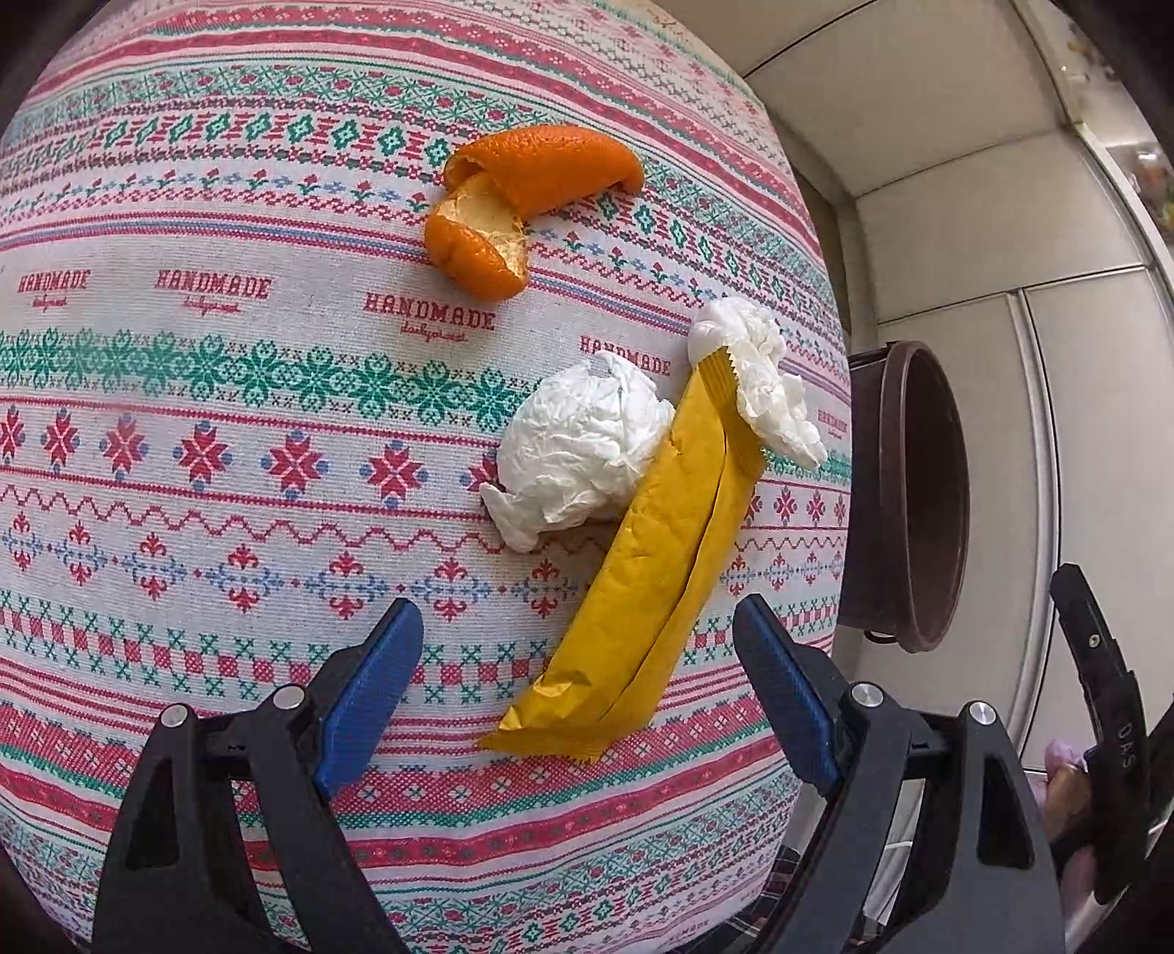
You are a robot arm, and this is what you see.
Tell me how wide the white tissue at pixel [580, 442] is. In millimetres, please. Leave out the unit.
39
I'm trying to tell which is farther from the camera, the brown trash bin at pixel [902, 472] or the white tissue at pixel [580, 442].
brown trash bin
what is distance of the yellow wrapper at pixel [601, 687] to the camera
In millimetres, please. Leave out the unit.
111
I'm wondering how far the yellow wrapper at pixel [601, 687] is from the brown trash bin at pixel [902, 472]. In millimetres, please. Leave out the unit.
234
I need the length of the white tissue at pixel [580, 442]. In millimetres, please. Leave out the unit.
65
